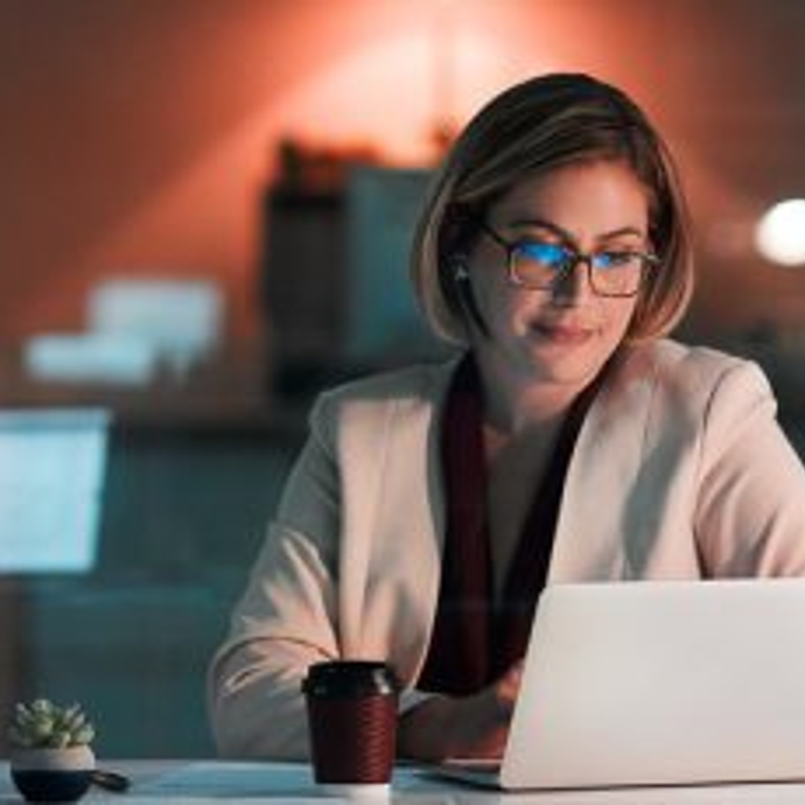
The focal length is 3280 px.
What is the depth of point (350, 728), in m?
3.22
